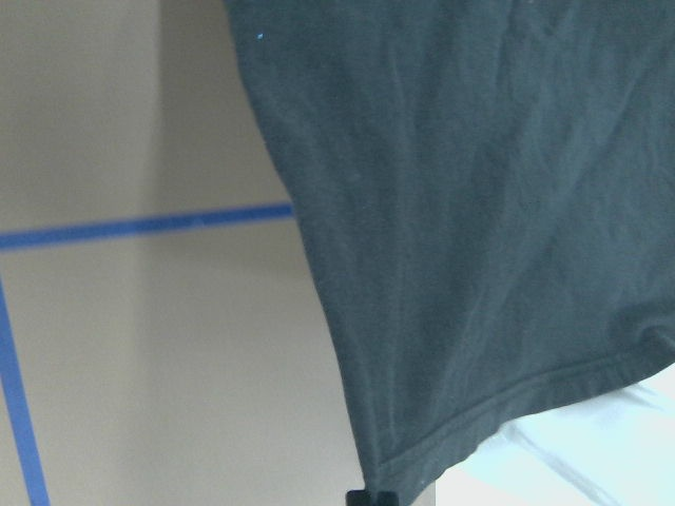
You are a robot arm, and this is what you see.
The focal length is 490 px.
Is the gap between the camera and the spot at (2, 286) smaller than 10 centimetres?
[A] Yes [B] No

B

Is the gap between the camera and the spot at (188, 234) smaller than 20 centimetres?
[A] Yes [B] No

B

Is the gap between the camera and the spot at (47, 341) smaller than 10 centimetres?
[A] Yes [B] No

B

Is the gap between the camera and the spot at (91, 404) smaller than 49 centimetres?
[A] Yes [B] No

A

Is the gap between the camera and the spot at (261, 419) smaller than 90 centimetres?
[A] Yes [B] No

A

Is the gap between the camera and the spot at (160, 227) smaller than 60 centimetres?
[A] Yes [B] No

A

